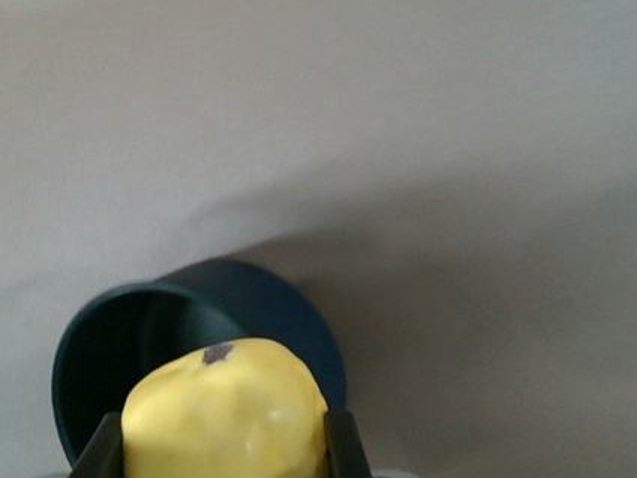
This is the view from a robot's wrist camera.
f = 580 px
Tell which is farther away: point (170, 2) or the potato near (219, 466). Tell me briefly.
For point (170, 2) versus the potato near (219, 466), the deeper object is point (170, 2).
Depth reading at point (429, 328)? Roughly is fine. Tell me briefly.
Looking through the camera, point (429, 328) is about 34 cm away.
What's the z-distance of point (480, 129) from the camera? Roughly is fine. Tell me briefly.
The estimated depth of point (480, 129) from the camera is 31 cm.
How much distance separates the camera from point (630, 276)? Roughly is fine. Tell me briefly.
The camera is separated from point (630, 276) by 30 cm.
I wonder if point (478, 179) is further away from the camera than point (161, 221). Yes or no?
No
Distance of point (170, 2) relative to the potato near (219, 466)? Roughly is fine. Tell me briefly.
The vector from the potato near (219, 466) to point (170, 2) has a length of 31 cm.
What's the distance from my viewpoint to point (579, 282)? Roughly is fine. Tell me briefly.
Looking through the camera, point (579, 282) is about 31 cm away.
